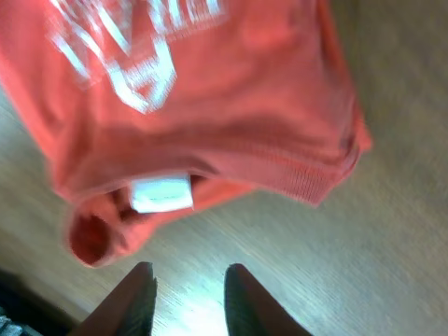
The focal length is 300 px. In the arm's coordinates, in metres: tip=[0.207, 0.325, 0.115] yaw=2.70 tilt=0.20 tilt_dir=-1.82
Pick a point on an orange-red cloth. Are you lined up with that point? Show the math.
Orange-red cloth: at (161, 88)
Spot straight below the gripper: (194, 199)
Gap right in the image: about -0.018 m
Gap up in the image: about 0.060 m
Image right, in the arm's axes = (cos(yaw), sin(yaw)) = (cos(2.70), sin(2.70)) = (-0.904, 0.427)
Image up, in the arm's axes = (-sin(yaw), cos(yaw)) = (-0.427, -0.904)
Move = gap right * image right + gap up * image up = -0.018 * (-0.904, 0.427) + 0.060 * (-0.427, -0.904) = (-0.009, -0.062) m
New position = tip + move = (0.207, 0.325) + (-0.009, -0.062) = (0.198, 0.263) m
Distance to move = sqrt((-0.009)^2 + (-0.062)^2) = 0.063 m
Lined up (within 0.02 m)? 0.063 >= 0.02, so no
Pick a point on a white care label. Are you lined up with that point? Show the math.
White care label: at (161, 194)
Spot straight below the gripper: (194, 199)
Gap right in the image: about -0.018 m
Gap up in the image: about 0.004 m
Image right, in the arm's axes = (cos(yaw), sin(yaw)) = (cos(2.70), sin(2.70)) = (-0.904, 0.427)
Image up, in the arm's axes = (-sin(yaw), cos(yaw)) = (-0.427, -0.904)
Move = gap right * image right + gap up * image up = -0.018 * (-0.904, 0.427) + 0.004 * (-0.427, -0.904) = (0.015, -0.011) m
New position = tip + move = (0.207, 0.325) + (0.015, -0.011) = (0.222, 0.314) m
Distance to move = sqrt(0.015^2 + (-0.011)^2) = 0.019 m
Lined up (within 0.02 m)? 0.019 < 0.02, so yes
